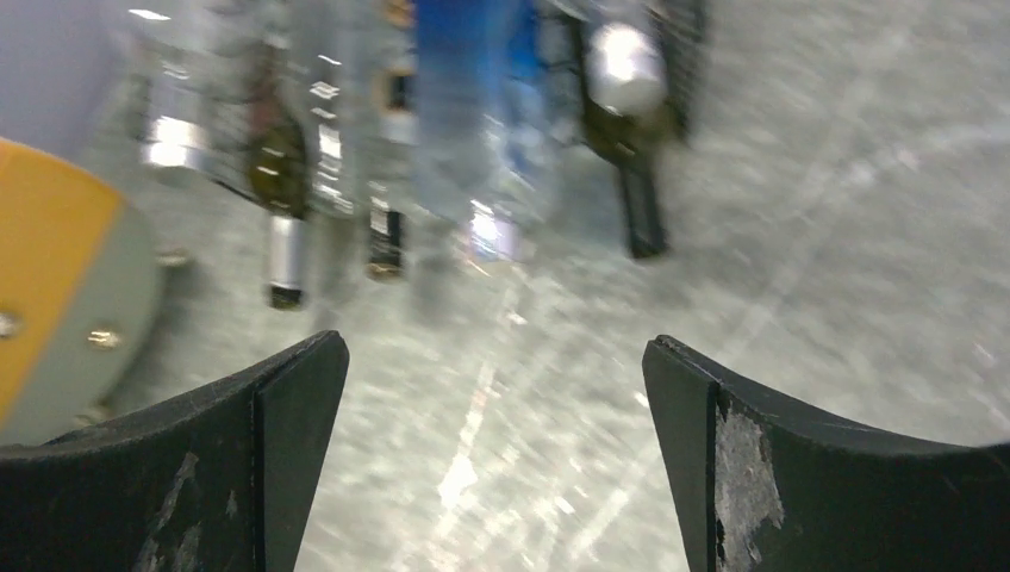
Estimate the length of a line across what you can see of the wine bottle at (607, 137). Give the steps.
Actual size ~ 4.2 cm
Opposite edges: (587, 146), (640, 125)
Size in pixels = sqrt((640 - 587)**2 + (146 - 125)**2) = 57 px
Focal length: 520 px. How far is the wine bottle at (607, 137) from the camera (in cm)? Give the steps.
Depth = focal length * actual size / size in pixels = 520 * 4.2 / 57 = 38.3 cm
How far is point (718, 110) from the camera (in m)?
0.421
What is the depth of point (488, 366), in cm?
40.7
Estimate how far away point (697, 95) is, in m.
0.427
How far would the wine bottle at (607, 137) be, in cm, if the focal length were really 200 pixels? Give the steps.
Depth = focal length * actual size / size in pixels = 200 * 4.2 / 57 = 14.7 cm
